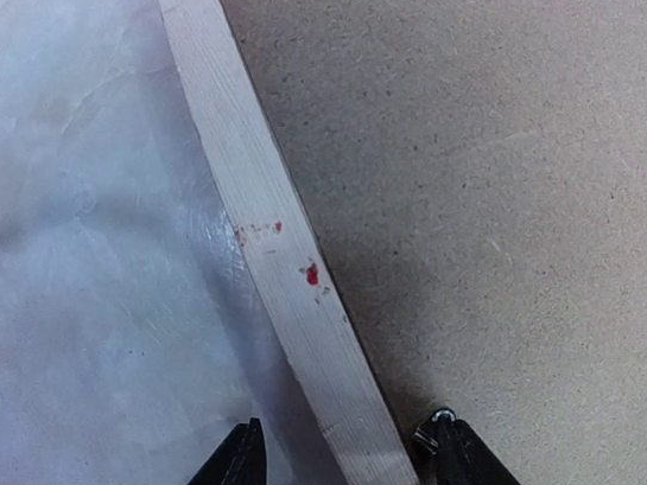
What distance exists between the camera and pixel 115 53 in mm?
109

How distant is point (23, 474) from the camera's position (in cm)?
9.8

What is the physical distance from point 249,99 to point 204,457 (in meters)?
0.094

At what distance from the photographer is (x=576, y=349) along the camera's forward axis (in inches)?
4.32

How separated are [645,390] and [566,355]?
4.3cm

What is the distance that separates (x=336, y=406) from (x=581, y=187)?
0.320 ft

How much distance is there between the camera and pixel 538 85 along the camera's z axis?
0.379 ft

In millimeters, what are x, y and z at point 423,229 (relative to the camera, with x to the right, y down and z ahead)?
(27, -3, 110)

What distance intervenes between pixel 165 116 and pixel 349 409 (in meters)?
0.090

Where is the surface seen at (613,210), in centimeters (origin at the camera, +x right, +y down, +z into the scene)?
(9.4, -1.0, 11.4)

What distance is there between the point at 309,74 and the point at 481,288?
7.7cm

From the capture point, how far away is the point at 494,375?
0.353 ft

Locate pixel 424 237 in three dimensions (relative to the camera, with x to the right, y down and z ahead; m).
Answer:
(0.027, -0.001, 0.110)

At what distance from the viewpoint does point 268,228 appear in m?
0.090

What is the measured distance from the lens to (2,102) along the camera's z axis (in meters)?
0.105

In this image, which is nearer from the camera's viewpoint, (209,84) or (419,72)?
(209,84)

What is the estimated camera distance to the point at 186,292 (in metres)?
0.105

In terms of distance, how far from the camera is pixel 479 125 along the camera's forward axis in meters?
0.113

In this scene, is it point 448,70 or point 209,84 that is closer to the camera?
point 209,84

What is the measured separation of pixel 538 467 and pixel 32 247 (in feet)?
0.549
